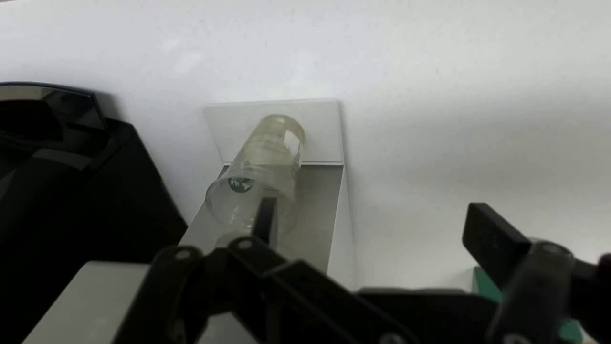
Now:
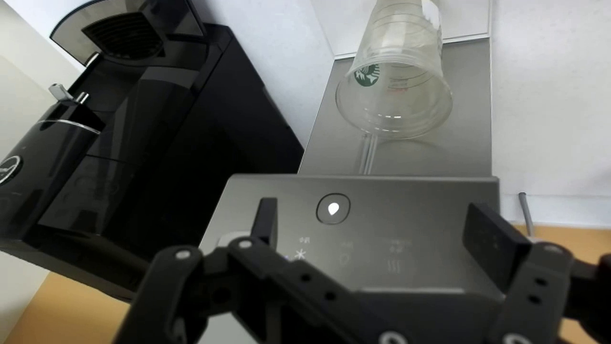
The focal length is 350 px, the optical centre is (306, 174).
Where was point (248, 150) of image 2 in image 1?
[131, 239]
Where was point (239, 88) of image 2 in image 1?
[132, 179]
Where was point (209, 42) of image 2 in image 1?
[110, 135]
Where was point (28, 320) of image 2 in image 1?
out of view
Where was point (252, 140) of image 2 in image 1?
[138, 229]
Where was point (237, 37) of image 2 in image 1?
[140, 134]
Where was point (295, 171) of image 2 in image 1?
hidden
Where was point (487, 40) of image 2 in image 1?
[341, 167]
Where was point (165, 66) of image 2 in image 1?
[60, 149]
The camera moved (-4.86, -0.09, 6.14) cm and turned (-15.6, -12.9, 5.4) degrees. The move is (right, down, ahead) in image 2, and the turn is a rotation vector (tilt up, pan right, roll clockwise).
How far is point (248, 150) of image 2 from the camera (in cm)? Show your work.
Same point in image 1: (131, 239)
Lens distortion: small
Without the rotation = (131, 239) rotated by (15.6, 12.9, -5.4) degrees = (225, 152)
Parallax in x = 225 - 248 = -23 px
Pixels from centre = 225 - 306 = -81 px
Depth = (focal length * move right - pixels from centre * move ahead) / parallax = (350 * (-4.86) - (-81) * 6.14) / (-23) = (-1701 - (-497.34)) / (-23) = -1203.66 / (-23) = 52.3 cm
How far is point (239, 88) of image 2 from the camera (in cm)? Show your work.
Same point in image 1: (132, 179)
Lens distortion: small
Without the rotation = (132, 179) rotated by (15.6, 12.9, -5.4) degrees = (216, 97)
Parallax in x = 216 - 239 = -23 px
Pixels from centre = 216 - 306 = -90 px
Depth = (focal length * move right - pixels from centre * move ahead) / parallax = (350 * (-4.86) - (-90) * 6.14) / (-23) = (-1701 - (-552.6)) / (-23) = -1148.4 / (-23) = 49.9 cm
